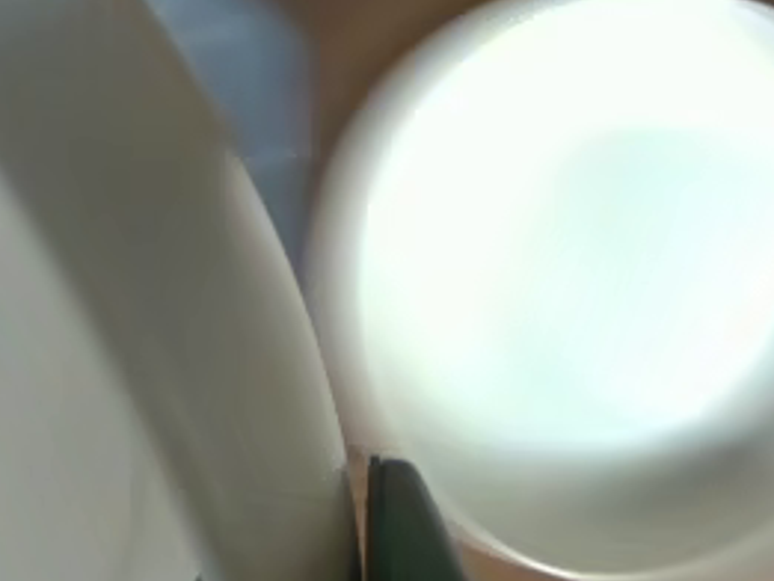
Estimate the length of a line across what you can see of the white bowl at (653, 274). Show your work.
True size ~ 22.7 cm
Edge pixels: (558, 574), (750, 0)
Size in the image = sqrt((750 - 558)**2 + (574 - 0)**2) = 605 px
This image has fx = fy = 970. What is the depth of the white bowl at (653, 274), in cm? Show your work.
Depth = focal length * true size / size in the image = 970 * 22.7 / 605 = 36.4 cm
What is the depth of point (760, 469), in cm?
33.0
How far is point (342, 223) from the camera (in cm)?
43.1
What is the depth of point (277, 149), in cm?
45.4
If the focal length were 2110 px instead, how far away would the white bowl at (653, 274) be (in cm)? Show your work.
Depth = focal length * true size / size in the image = 2110 * 22.7 / 605 = 79.2 cm
